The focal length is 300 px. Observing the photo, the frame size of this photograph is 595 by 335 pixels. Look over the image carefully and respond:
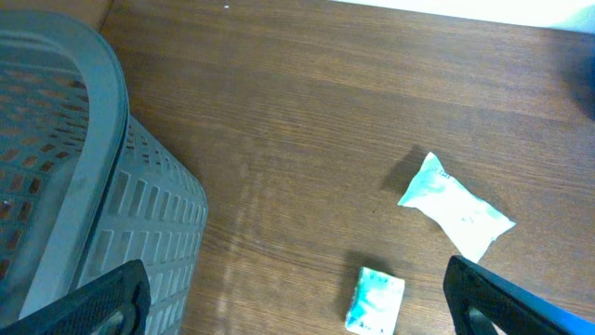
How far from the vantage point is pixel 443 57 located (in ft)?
1.487

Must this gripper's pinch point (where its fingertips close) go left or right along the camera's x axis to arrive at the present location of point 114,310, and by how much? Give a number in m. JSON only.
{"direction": "left", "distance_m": 0.048}

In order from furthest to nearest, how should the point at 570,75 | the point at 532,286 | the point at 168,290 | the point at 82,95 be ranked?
the point at 570,75 > the point at 532,286 > the point at 168,290 > the point at 82,95

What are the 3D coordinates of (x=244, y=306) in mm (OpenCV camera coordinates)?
(-70, 178, 387)

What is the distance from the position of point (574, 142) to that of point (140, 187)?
20.62 inches

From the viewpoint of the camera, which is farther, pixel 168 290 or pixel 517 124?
pixel 517 124

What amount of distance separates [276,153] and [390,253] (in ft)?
0.674

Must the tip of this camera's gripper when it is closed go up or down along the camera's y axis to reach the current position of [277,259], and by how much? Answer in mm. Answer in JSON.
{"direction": "down", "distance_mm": 86}

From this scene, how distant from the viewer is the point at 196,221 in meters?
0.368

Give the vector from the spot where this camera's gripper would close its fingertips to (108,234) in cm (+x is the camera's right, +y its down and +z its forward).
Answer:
(-11.7, 0.7, 9.0)

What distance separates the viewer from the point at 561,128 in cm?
41.1

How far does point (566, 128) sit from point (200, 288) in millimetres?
542

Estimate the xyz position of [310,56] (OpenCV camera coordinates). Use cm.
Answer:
(1.7, -17.6, 47.4)

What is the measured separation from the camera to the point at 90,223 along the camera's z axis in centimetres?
14.6

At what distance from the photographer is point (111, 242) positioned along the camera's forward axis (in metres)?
0.188

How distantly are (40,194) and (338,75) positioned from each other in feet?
1.458

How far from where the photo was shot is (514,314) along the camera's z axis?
67mm

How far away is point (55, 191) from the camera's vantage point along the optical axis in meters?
0.407

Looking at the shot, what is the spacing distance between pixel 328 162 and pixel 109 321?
36.2cm

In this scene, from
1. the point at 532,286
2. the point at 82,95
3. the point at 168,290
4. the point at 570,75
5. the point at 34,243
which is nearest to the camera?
the point at 82,95

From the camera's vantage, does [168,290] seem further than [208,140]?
No

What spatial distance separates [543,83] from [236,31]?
1.548ft

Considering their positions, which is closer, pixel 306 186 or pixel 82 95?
pixel 82 95

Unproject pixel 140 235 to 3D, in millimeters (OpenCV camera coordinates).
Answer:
(-121, 51, 229)

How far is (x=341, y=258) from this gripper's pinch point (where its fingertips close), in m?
0.313

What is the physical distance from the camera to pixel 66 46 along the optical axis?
0.551 ft

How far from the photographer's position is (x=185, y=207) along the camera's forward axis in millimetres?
320
